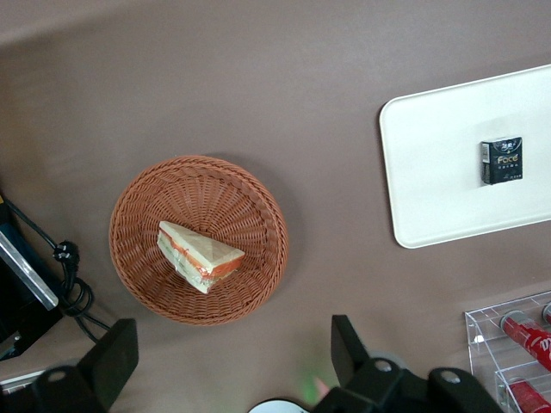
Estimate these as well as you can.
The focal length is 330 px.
### If the photo were mistakenly rotated 180 degrees and then flipped left-to-right, which side of centre would the small black box seen at (502, 154) be on, left or right?
right

### Which of the small black box seen at (502, 154) or the basket seen at (203, 194) would be the wrong answer to 'which is smaller in real life?'
the basket

### Which would hide a smaller part of the camera image when carried close to the lens, the small black box seen at (502, 154) or the basket seen at (203, 194)?
the small black box

